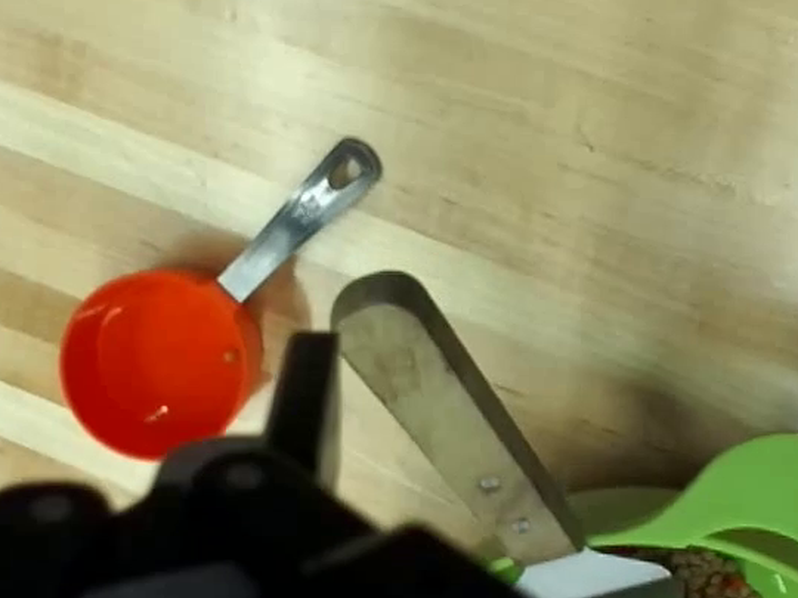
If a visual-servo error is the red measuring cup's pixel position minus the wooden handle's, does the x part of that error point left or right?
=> left
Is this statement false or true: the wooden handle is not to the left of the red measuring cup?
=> true
